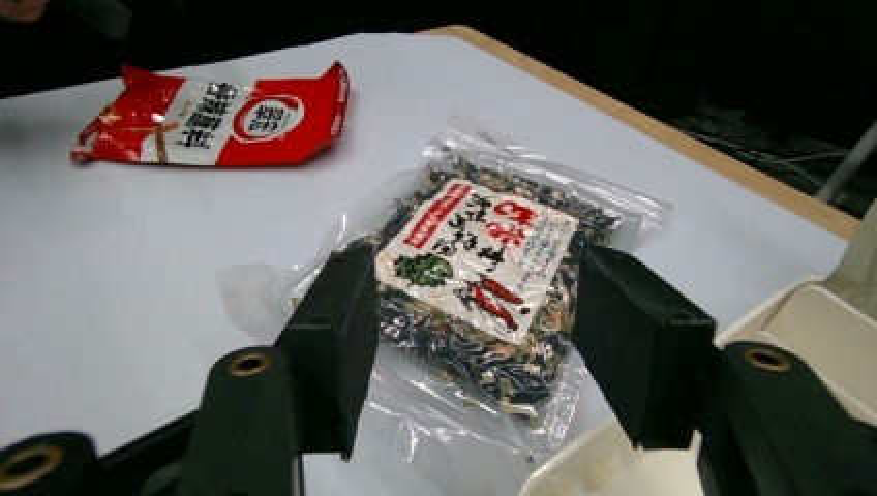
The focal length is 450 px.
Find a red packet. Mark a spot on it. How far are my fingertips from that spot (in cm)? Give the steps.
Where the fingertips would meet: at (473, 274), depth ≈ 11.2 cm
Red packet: at (180, 120), depth ≈ 39.2 cm
Ahead = object depth − fingertip depth = 39.2 − 11.2 = 28.0 cm
Right of the fingertips ≈ -23.5 cm
Down from the fingertips ≈ -11.8 cm
Straight-line distance = √(ahead² + right² + down²) = √(28.0² + (-23.5)² + (-11.8)²) = 38.4 cm
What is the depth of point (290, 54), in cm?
53.3
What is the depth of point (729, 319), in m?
0.27
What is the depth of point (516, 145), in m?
0.39
